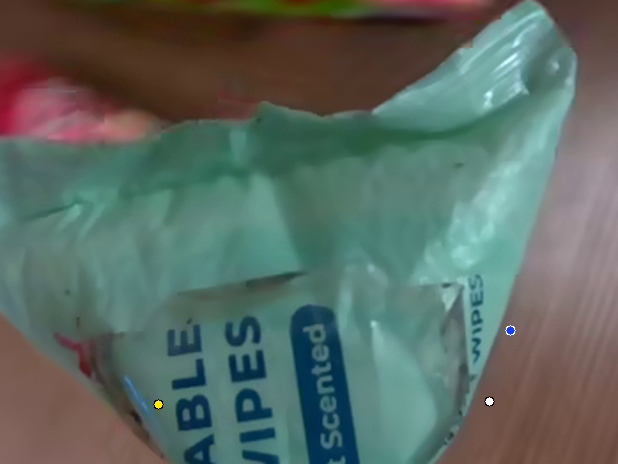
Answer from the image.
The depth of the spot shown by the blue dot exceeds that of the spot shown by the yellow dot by 0.23m.
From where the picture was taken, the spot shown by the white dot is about 0.29m away.
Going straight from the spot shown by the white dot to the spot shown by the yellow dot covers 0.26m.
